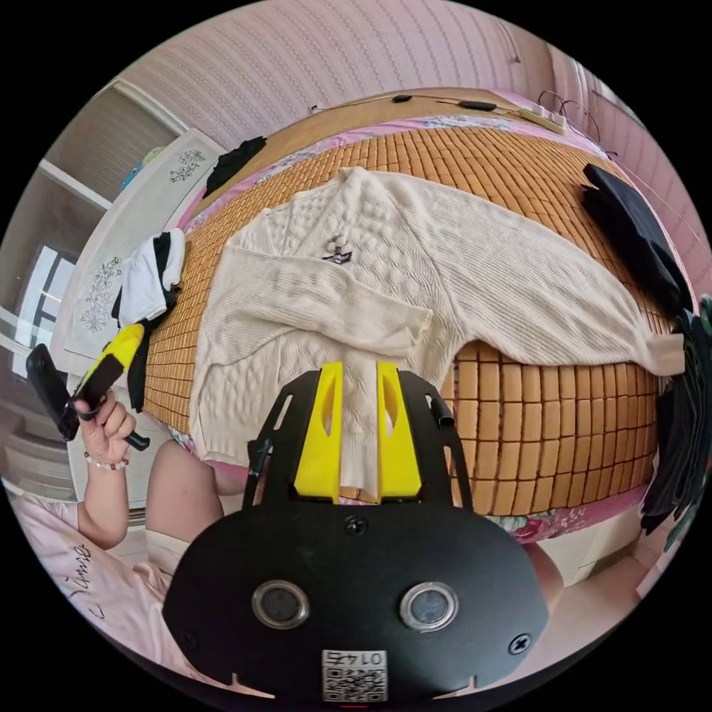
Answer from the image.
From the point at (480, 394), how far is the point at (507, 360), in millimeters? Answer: about 51 mm
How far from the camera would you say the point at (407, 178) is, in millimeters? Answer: about 310 mm
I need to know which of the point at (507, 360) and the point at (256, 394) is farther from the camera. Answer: the point at (256, 394)
